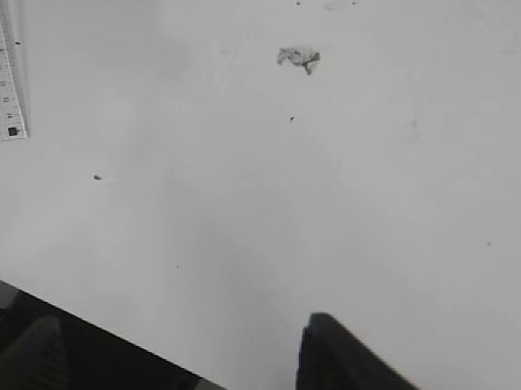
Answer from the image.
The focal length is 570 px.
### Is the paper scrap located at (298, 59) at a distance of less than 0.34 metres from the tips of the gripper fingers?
Yep

